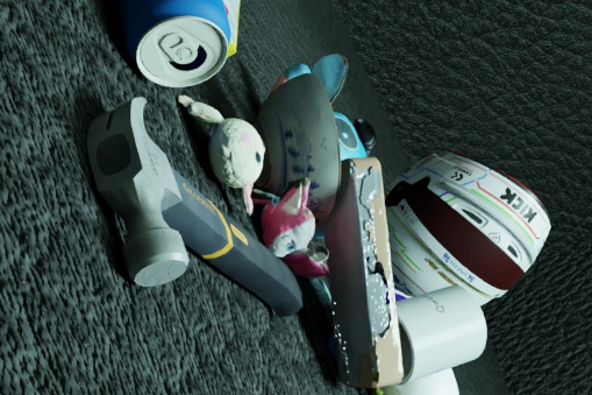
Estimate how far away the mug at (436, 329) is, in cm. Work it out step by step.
Opposite edges: (474, 295), (400, 382)
Real size ≈ 12.0 cm
Size in pixels = √((474 − 400)² + (382 − 295)²) = 114 px
Focal length ≈ 1070 px
Depth = focal length × real size ÷ size in pixels = 1070 × 12.0 ÷ 114 = 112.6 cm
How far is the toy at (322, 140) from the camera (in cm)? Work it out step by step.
Opposite edges: (321, 56), (321, 225)
Real size ≈ 18.6 cm
Size in pixels = 225 − 56 = 169 px
Depth = focal length × real size ÷ size in pixels = 1070 × 18.6 ÷ 169 = 117.8 cm
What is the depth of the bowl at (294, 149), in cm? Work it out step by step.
Opposite edges: (318, 77), (318, 222)
Real size ≈ 13.7 cm
Size in pixels = 222 − 77 = 145 px
Depth = focal length × real size ÷ size in pixels = 1070 × 13.7 ÷ 145 = 101.1 cm
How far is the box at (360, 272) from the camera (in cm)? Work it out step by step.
Opposite edges: (348, 160), (373, 389)
Real size ≈ 22.4 cm
Size in pixels = √((373 − 348)² + (389 − 160)²) = 230 px
Depth = focal length × real size ÷ size in pixels = 1070 × 22.4 ÷ 230 = 104.2 cm
